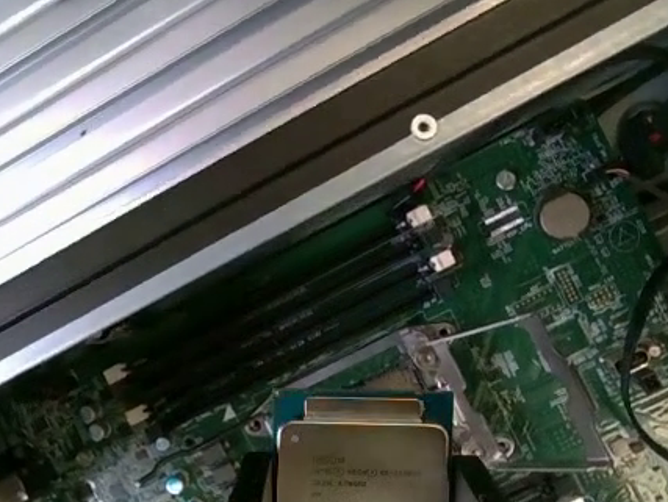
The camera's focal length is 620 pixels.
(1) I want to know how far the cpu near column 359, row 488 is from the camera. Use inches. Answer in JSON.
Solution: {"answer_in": 5.2}
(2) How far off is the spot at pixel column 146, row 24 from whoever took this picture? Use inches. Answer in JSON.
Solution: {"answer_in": 11.9}
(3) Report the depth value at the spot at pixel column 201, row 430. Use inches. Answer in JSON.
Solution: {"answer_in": 10.8}
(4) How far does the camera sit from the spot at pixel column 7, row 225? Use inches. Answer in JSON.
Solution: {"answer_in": 12.1}
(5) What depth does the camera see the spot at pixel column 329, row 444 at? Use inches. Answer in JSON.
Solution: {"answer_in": 5.3}
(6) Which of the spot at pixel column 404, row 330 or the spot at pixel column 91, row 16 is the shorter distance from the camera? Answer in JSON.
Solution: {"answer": "spot at pixel column 404, row 330"}
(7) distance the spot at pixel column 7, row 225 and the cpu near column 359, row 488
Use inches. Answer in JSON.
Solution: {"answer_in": 9.9}
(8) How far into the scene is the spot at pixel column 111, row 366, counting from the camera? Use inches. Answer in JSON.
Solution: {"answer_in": 11.0}
